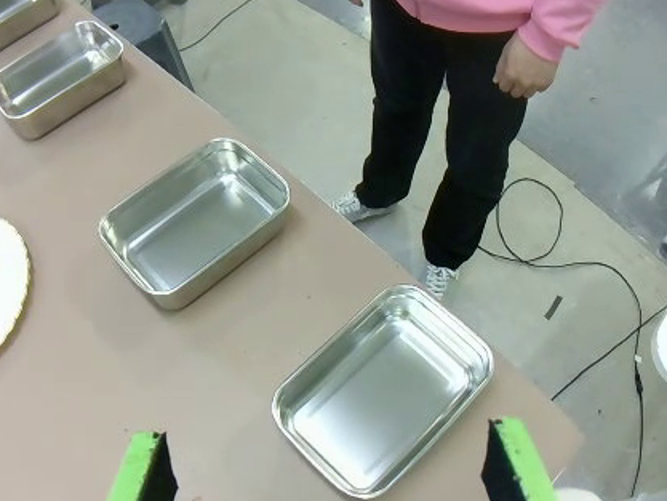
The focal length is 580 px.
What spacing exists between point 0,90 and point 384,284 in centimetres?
59.7

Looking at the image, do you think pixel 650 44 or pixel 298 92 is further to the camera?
pixel 650 44

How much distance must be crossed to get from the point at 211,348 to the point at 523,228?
4.609 feet

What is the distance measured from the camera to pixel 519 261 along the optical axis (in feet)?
5.544

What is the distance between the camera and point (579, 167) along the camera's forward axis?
1897mm

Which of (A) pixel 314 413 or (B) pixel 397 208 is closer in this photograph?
(A) pixel 314 413

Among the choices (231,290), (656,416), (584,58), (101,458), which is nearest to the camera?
(101,458)

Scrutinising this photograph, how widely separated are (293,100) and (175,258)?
152.4cm

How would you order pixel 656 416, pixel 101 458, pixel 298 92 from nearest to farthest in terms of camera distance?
pixel 101 458 < pixel 656 416 < pixel 298 92

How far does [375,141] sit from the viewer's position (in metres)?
1.485

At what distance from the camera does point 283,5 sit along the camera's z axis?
2.343m

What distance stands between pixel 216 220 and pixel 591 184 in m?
1.599

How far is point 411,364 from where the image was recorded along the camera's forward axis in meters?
0.559

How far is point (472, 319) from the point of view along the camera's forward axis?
1588mm

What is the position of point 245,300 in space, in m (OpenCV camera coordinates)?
(-0.091, 0.051, 0.591)

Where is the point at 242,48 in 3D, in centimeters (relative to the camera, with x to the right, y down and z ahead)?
(-35.3, -80.3, 218.8)

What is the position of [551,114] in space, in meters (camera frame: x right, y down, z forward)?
(0.816, -0.512, 2.031)

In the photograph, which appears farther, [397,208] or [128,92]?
[397,208]

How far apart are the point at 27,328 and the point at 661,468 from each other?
156.1 centimetres

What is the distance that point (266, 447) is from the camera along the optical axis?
513mm

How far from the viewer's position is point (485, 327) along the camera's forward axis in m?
1.578

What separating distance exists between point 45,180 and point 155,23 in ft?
3.487

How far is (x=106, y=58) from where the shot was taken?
76.3 cm
